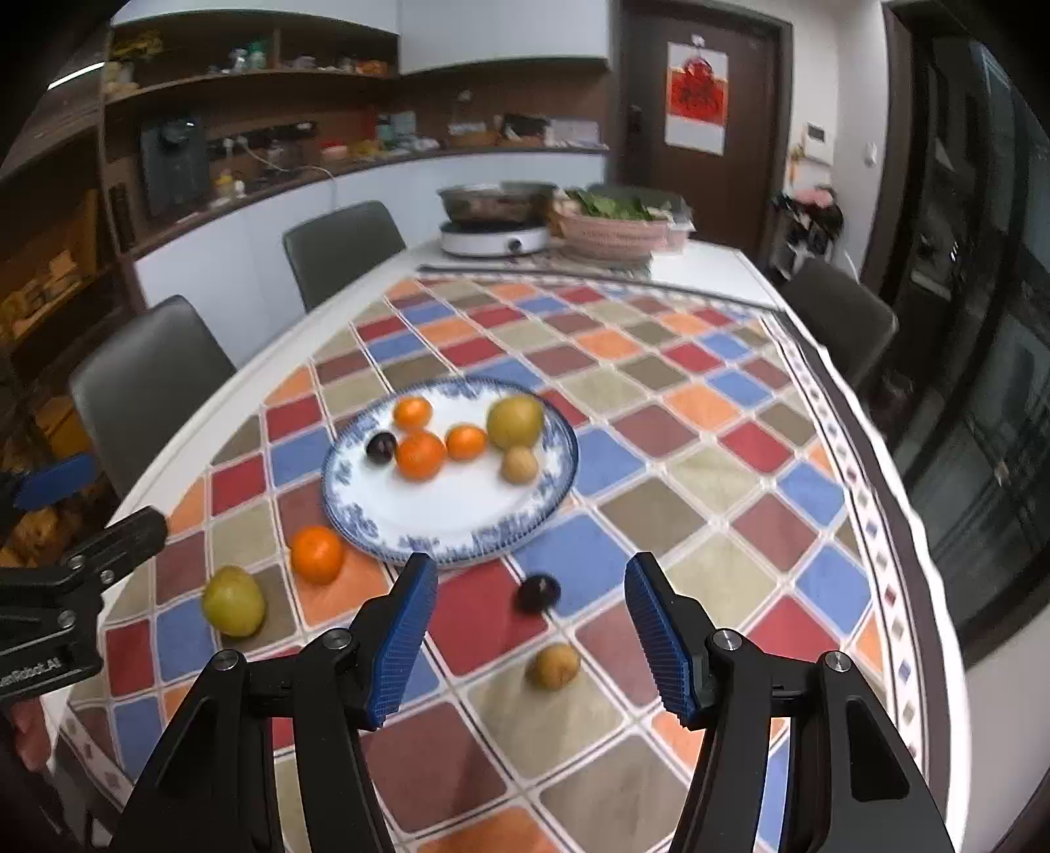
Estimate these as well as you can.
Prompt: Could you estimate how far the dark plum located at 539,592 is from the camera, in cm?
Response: Somewhere near 23.2 cm.

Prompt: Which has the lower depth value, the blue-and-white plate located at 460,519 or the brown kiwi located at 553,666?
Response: The brown kiwi.

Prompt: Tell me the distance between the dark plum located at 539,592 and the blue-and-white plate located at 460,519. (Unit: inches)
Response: It comes to 3.6 in.

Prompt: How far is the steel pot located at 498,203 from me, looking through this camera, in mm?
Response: Maybe 672 mm.

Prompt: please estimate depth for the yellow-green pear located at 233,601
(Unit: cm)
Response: About 19.2 cm from the camera.

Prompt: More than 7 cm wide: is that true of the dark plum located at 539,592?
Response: No

